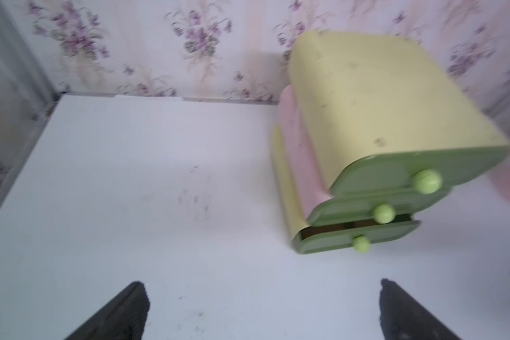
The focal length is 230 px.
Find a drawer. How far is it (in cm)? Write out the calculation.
Location: (332, 237)
Edges: (292, 242), (419, 223)
Span in pixels = √((419 - 292)² + (242 - 223)²) = 128 px
True span ≈ 19.5 cm
Distance from the camera = focal length × true span / span in pixels = 230 × 19.5 / 128 = 35.0 cm
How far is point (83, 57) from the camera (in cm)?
44.6
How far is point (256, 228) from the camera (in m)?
0.377
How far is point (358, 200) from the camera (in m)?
0.268
